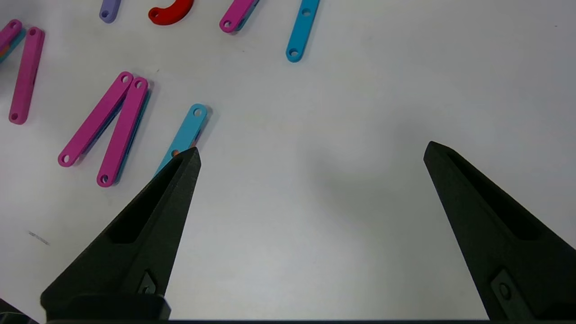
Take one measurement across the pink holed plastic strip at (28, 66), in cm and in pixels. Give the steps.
Real size ~ 12.8 cm
Opposite edges: (16, 123), (37, 27)
Apparent size = sqrt((37 - 16)**2 + (123 - 27)**2) = 98 px
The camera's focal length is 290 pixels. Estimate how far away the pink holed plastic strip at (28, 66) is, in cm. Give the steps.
Distance from the camera = focal length * real size / apparent size = 290 * 12.8 / 98 = 37.9 cm
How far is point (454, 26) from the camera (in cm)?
30.5
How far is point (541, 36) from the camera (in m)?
0.291
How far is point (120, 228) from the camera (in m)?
0.085
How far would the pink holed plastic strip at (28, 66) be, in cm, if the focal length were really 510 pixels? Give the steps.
Distance from the camera = focal length * real size / apparent size = 510 * 12.8 / 98 = 66.6 cm
